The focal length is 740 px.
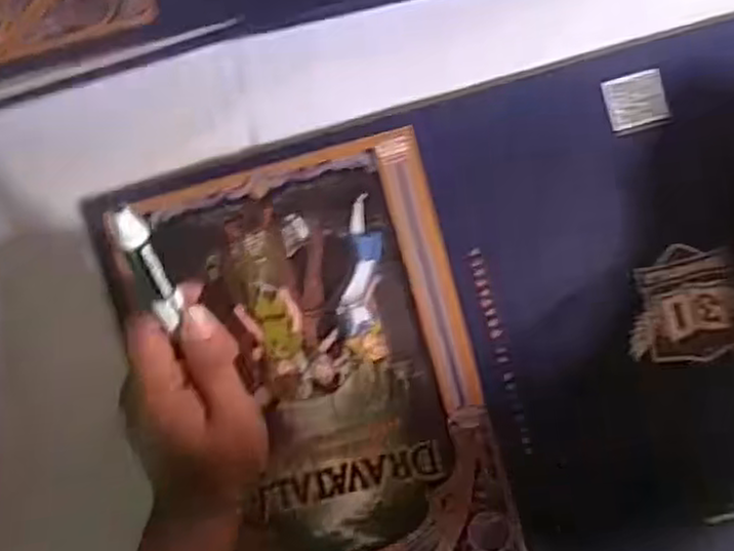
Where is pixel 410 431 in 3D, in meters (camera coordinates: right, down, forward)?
(0.027, 0.089, 0.450)

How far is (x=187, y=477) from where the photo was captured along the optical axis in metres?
0.41

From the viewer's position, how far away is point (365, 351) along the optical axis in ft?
1.46

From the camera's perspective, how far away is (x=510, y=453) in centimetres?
44.3

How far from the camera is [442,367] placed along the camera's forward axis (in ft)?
1.45

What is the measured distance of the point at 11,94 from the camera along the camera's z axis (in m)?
0.41

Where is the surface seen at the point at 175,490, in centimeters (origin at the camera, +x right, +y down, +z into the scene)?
(-9.9, 11.1, 41.1)

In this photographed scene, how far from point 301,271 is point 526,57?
0.20 meters

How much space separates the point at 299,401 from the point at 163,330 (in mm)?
102

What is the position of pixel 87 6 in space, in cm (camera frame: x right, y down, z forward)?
(-14.7, -14.3, 38.6)

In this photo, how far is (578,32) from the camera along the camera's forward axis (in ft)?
1.57

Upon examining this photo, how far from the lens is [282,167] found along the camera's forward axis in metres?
0.44

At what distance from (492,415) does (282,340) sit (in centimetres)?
13.1

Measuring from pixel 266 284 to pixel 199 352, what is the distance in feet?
0.24

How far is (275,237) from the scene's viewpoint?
443 millimetres

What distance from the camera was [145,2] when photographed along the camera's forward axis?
0.39m

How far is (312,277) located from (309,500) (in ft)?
0.43

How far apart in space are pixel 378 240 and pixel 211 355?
115 mm
